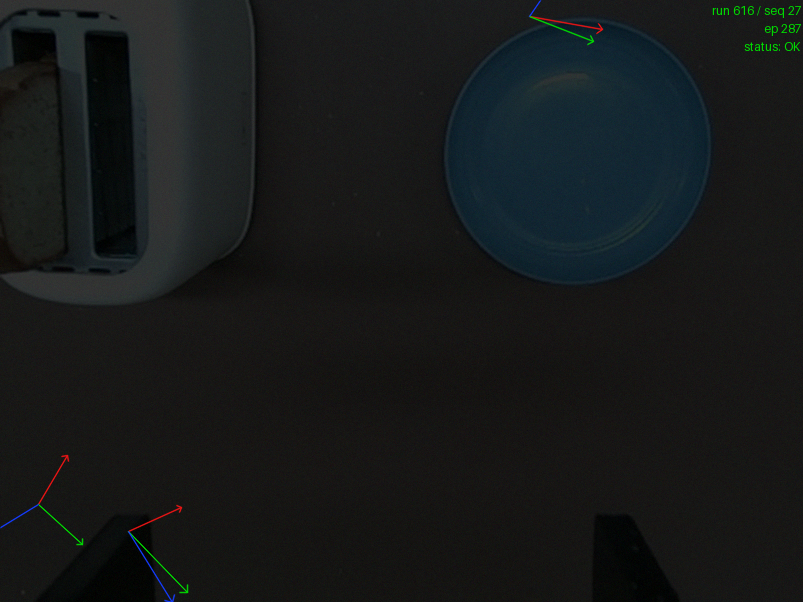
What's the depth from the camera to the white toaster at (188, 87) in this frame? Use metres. I'd say 0.431 m.
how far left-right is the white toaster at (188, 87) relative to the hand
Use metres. Should be 0.126 m left.
